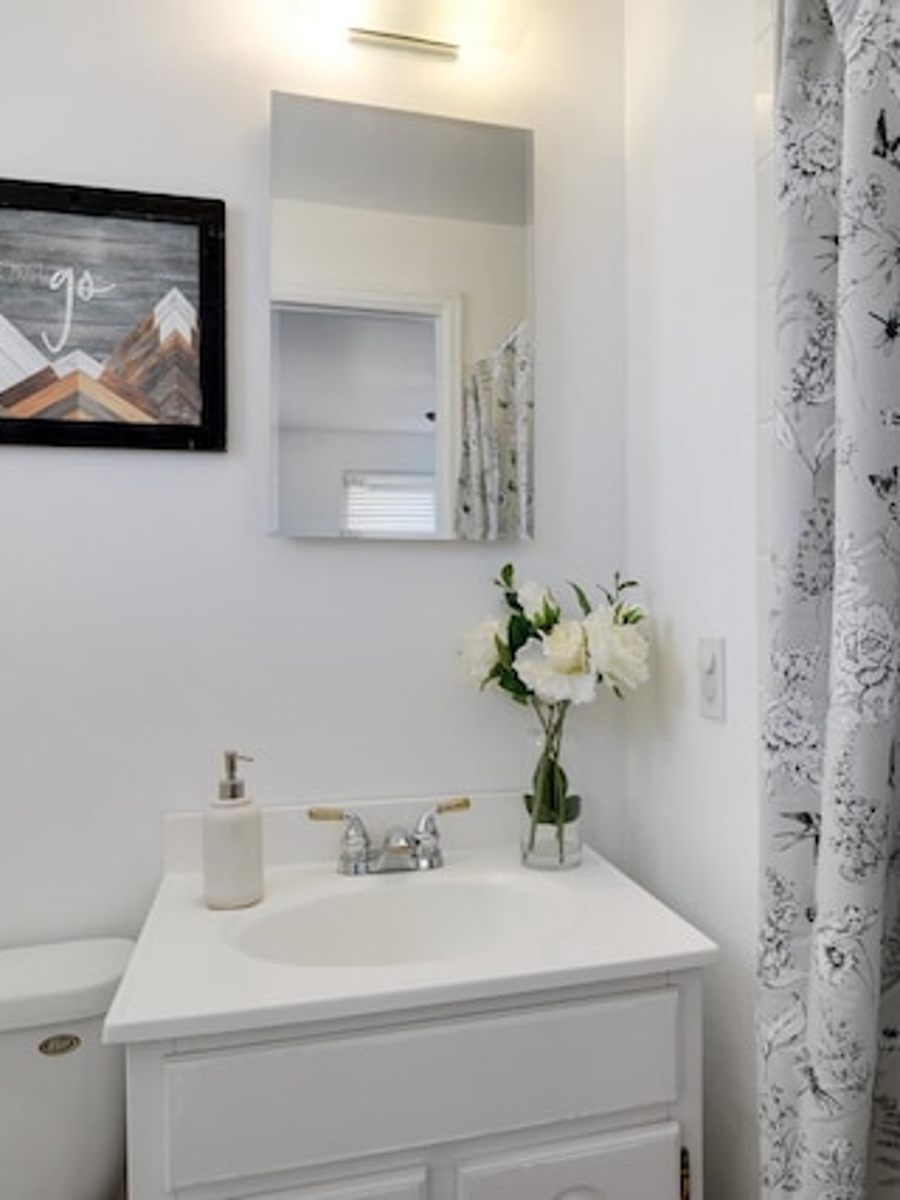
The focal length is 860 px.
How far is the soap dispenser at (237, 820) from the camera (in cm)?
115.5
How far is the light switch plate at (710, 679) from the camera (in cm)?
121.1
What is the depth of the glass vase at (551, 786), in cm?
132.8
